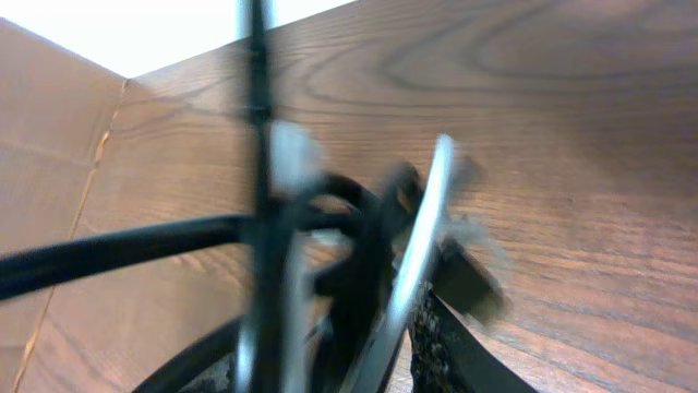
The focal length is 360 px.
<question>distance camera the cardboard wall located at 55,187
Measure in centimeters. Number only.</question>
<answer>73.5</answer>
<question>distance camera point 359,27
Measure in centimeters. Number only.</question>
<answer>40.1</answer>
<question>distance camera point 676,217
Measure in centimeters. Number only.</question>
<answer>20.1</answer>
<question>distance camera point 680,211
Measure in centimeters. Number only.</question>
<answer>20.1</answer>
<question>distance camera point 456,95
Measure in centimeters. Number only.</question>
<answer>30.6</answer>
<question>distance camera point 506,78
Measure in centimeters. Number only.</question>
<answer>28.3</answer>
